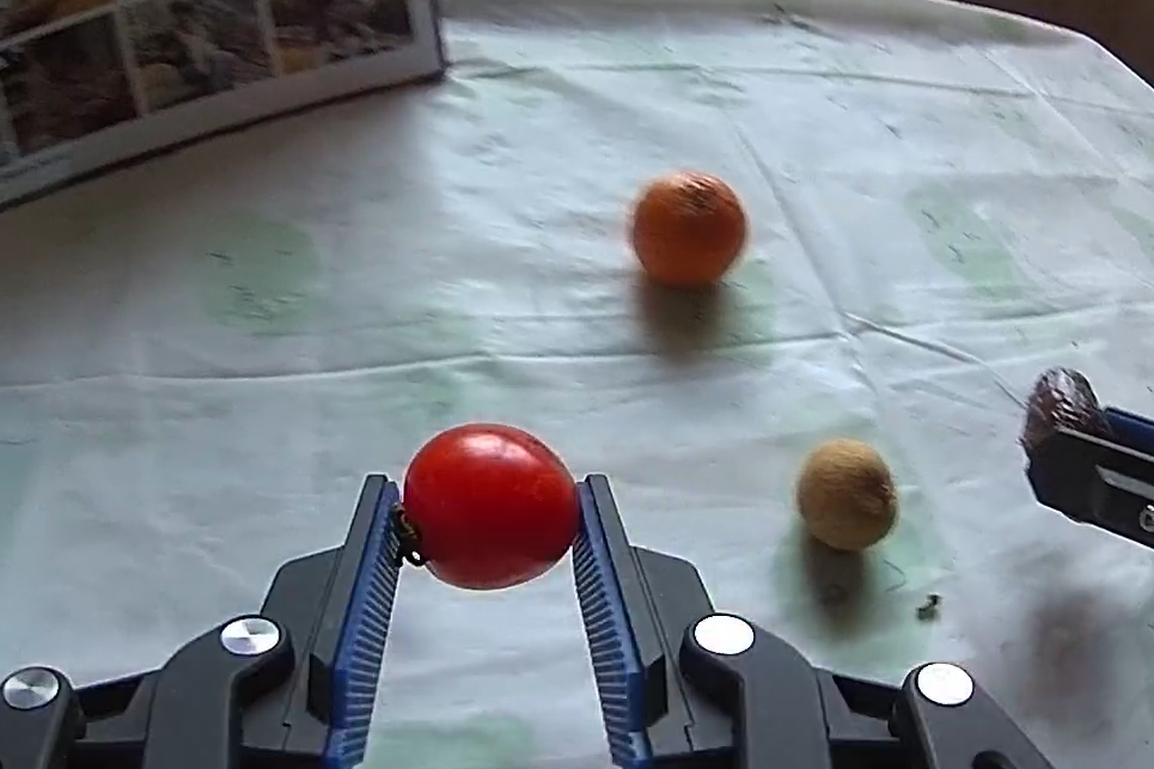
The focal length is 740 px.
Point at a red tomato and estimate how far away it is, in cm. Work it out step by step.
Location: (490, 505)
Endpoints: (459, 426), (523, 581)
Apparent size = √((523 − 459)² + (581 − 426)²) = 168 px
Physical size ≈ 2.6 cm
Distance = focal length × physical size / apparent size = 740 × 2.6 / 168 = 11.5 cm
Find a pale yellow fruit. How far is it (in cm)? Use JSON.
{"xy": [849, 505], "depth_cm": 15.3}
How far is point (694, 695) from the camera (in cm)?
7.3
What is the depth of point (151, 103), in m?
0.299
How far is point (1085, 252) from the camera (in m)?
0.248
